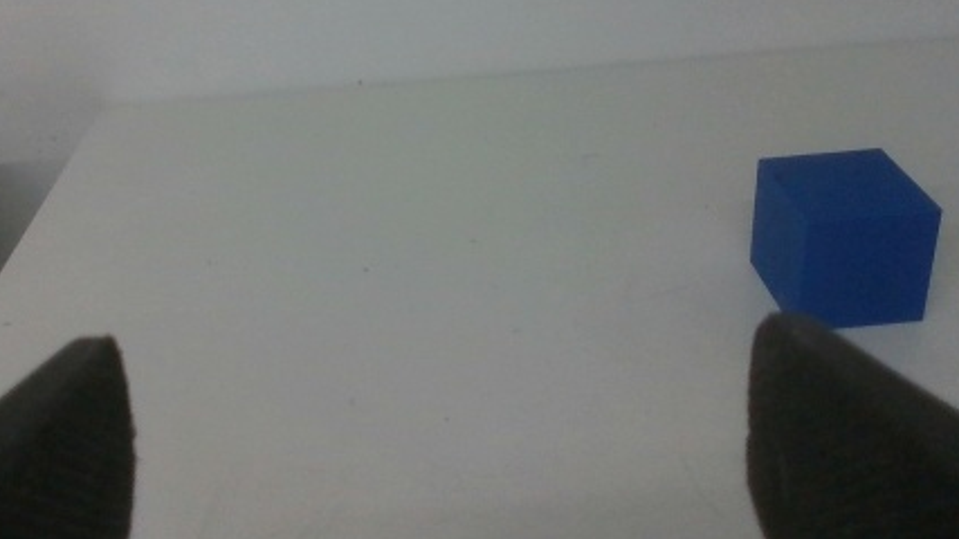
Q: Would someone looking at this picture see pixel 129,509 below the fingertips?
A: Yes.
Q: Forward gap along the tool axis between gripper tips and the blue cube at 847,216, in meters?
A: 0.236 m in the pointing direction.
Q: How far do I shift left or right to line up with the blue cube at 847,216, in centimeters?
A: I'd say 15.4 cm to the right.
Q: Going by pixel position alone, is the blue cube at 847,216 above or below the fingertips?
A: The blue cube at 847,216 appears above the fingertips in the 2D image.
